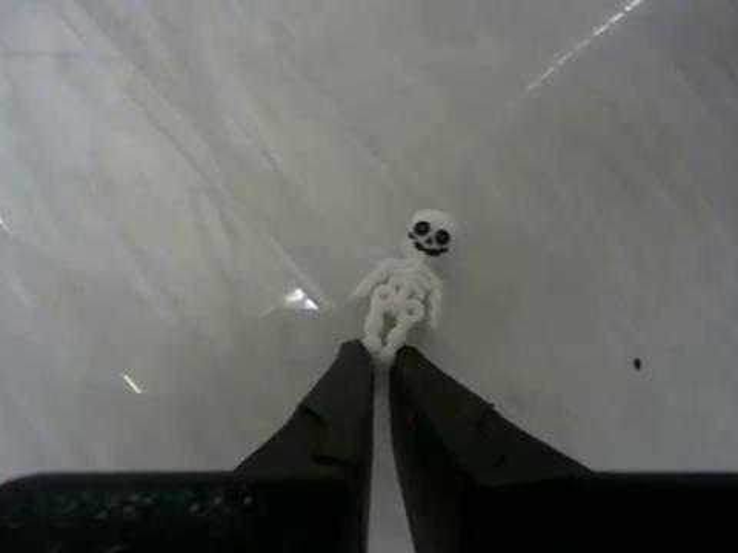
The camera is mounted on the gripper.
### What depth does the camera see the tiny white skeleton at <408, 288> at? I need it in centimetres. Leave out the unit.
10.7

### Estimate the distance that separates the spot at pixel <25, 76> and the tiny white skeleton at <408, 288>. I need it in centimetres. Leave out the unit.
9.5

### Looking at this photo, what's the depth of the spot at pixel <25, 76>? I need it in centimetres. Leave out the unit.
10.3

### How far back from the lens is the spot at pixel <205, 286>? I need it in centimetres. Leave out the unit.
10.2

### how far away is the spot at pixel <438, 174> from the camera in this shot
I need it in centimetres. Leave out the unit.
11.5

